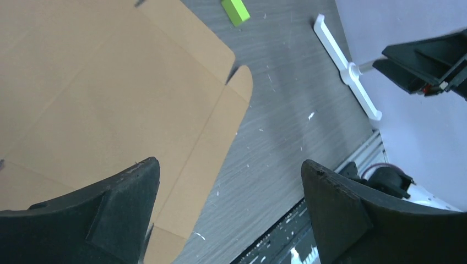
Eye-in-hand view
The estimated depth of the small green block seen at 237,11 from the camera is 42.9 centimeters.
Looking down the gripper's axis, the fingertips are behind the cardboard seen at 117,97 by 15.7 centimeters.
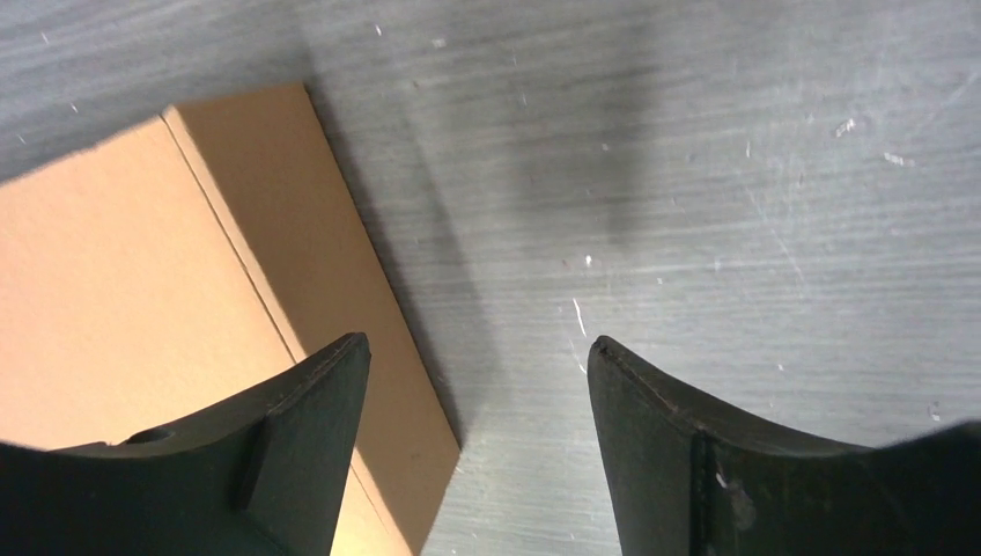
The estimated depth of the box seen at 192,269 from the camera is 15.5 centimeters.
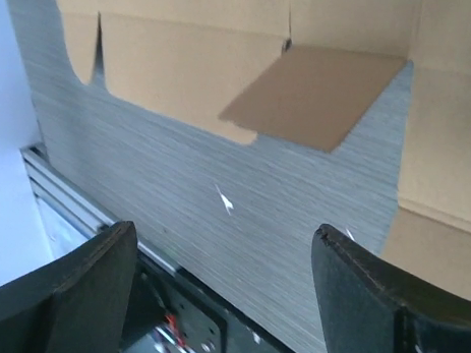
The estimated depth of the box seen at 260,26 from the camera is 22.2 centimeters.
